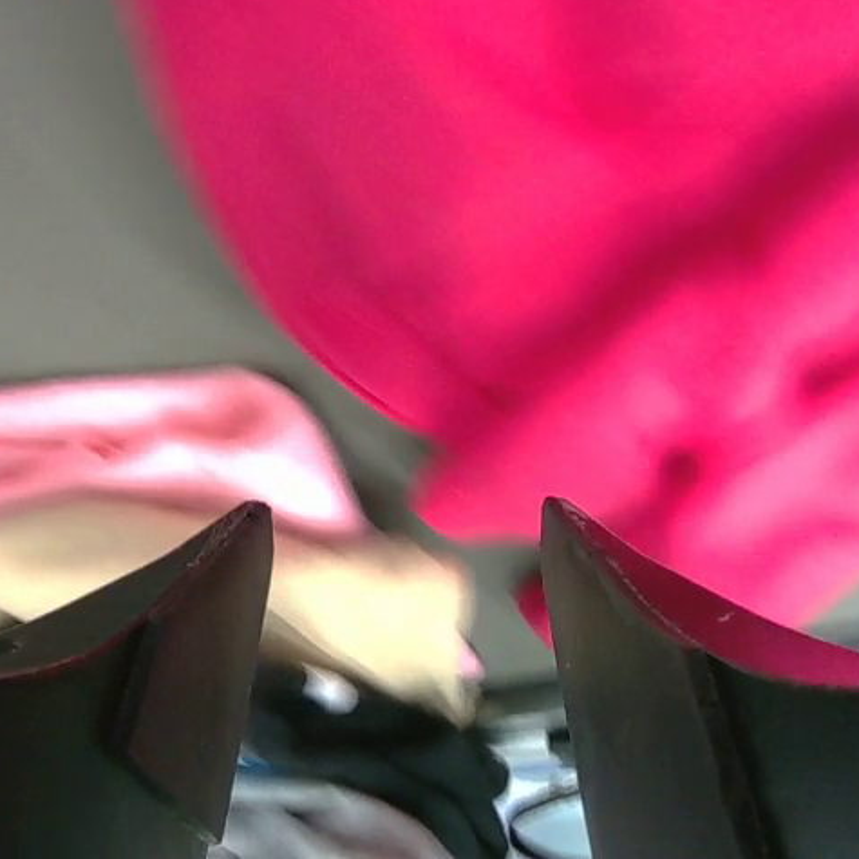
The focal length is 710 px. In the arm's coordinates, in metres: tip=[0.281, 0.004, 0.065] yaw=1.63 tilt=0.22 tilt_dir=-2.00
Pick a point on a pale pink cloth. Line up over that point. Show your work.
Pale pink cloth: pixel (221, 438)
Where the gripper would land: (439, 376)
Error right in the picture: about -0.062 m
Error up in the picture: about -0.025 m
Picture right, in the arm's axes = (cos(yaw), sin(yaw)) = (cos(1.63), sin(1.63)) = (-0.059, 0.998)
Picture up, in the arm's axes = (-sin(yaw), cos(yaw)) = (-0.998, -0.059)
Move = error right * picture right + error up * picture up = -0.062 * (-0.059, 0.998) + (-0.025) * (-0.998, -0.059) = (0.029, -0.060) m
New position = tip + move = (0.281, 0.004) + (0.029, -0.060) = (0.310, -0.056) m
Length of the move = sqrt(0.029^2 + (-0.060)^2) = 0.067 m
Lined up before the move (within 0.02 m)? 0.067 >= 0.02, so no
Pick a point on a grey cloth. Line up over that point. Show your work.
Grey cloth: pixel (277, 818)
Where the gripper would land: (439, 376)
Error right in the picture: about -0.036 m
Error up in the picture: about -0.123 m
Picture right, in the arm's axes = (cos(yaw), sin(yaw)) = (cos(1.63), sin(1.63)) = (-0.059, 0.998)
Picture up, in the arm's axes = (-sin(yaw), cos(yaw)) = (-0.998, -0.059)
Move = error right * picture right + error up * picture up = -0.036 * (-0.059, 0.998) + (-0.123) * (-0.998, -0.059) = (0.125, -0.029) m
New position = tip + move = (0.281, 0.004) + (0.125, -0.029) = (0.406, -0.025) m
Length of the move = sqrt(0.125^2 + (-0.029)^2) = 0.128 m
Lined up before the move (within 0.02 m)? 0.128 >= 0.02, so no
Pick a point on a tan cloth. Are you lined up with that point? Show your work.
Tan cloth: pixel (375, 610)
Where the gripper would land: (439, 376)
Error right in the picture: about -0.013 m
Error up in the picture: about -0.065 m
Picture right, in the arm's axes = (cos(yaw), sin(yaw)) = (cos(1.63), sin(1.63)) = (-0.059, 0.998)
Picture up, in the arm's axes = (-sin(yaw), cos(yaw)) = (-0.998, -0.059)
Move = error right * picture right + error up * picture up = -0.013 * (-0.059, 0.998) + (-0.065) * (-0.998, -0.059) = (0.066, -0.009) m
New position = tip + move = (0.281, 0.004) + (0.066, -0.009) = (0.347, -0.005) m
Length of the move = sqrt(0.066^2 + (-0.009)^2) = 0.067 m
Lined up (within 0.02 m)? 0.067 >= 0.02, so no
